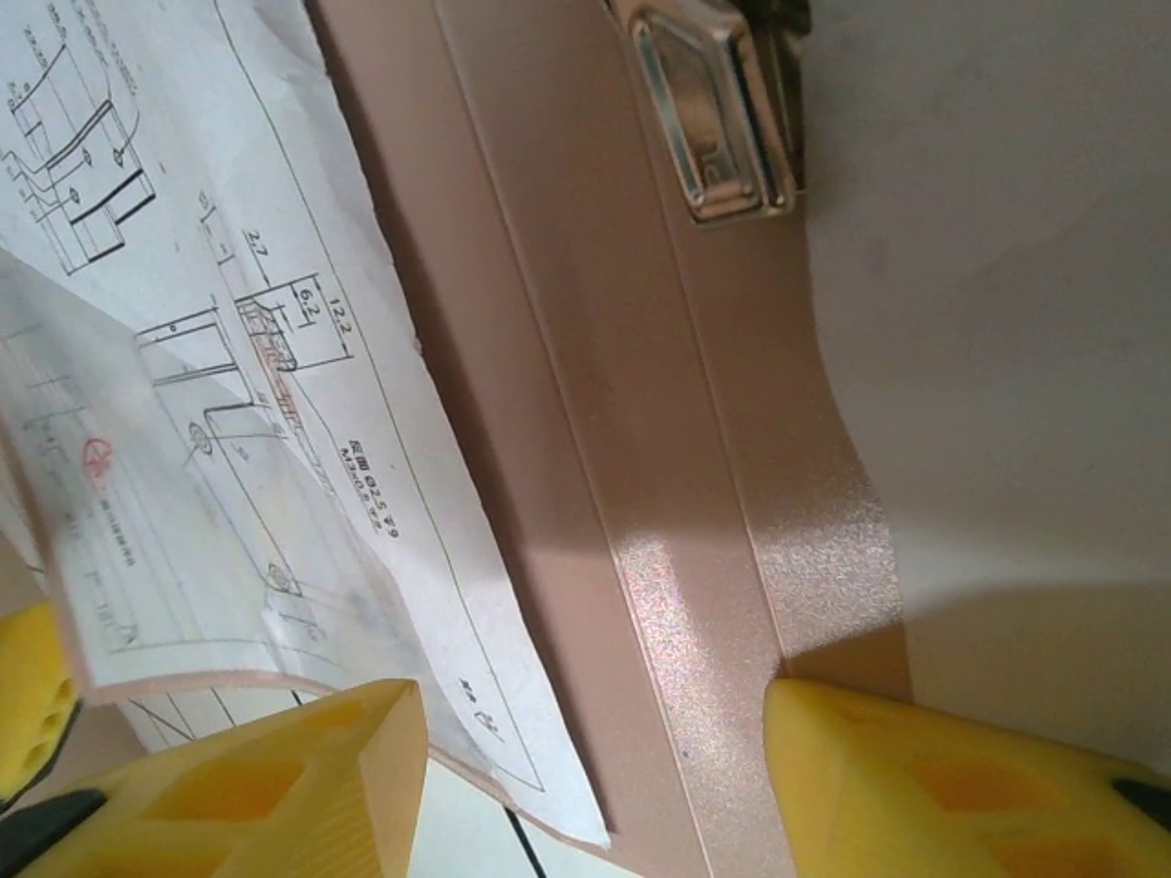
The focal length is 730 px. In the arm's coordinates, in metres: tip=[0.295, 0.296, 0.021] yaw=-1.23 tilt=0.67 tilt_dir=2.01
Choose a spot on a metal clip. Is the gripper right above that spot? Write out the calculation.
Metal clip: at (723, 101)
Where the gripper would land: (654, 656)
Error right in the image ≈ 0.008 m
Error up in the image ≈ 0.071 m
Image right, in the arm's axes = (cos(yaw), sin(yaw)) = (cos(-1.23), sin(-1.23)) = (0.334, -0.942)
Image up, in the arm's axes = (-sin(yaw), cos(yaw)) = (0.942, 0.334)
Move = error right × image right + error up × image up = 0.008 × (0.334, -0.942) + 0.071 × (0.942, 0.334) = (0.070, 0.016) m
Goal = tip + move = (0.295, 0.296) + (0.070, 0.016) = (0.365, 0.312) m
Distance to move = √(0.070² + 0.016²) = 0.072 m
Lined up (within 0.02 m)? 0.072 ≥ 0.02, so no
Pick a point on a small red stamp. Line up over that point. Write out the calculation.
Small red stamp: at (96, 474)
Where the gripper would land: (654, 656)
Error right in the image ≈ -0.210 m
Error up in the image ≈ -0.043 m (as if seen from straight overhead; perspective puts the point's pixel above the landing spot)
Image right, in the arm's axes = (cos(yaw), sin(yaw)) = (cos(-1.23), sin(-1.23)) = (0.334, -0.942)
Image up, in the arm's axes = (-sin(yaw), cos(yaw)) = (0.942, 0.334)
Move = error right × image right + error up × image up = -0.210 × (0.334, -0.942) + (-0.043) × (0.942, 0.334) = (-0.111, 0.183) m
Goal = tip + move = (0.295, 0.296) + (-0.111, 0.183) = (0.184, 0.479) m
Distance to move = √((-0.111)² + 0.183²) = 0.214 m
Lined up before moving (within 0.02 m)? 0.214 ≥ 0.02, so no
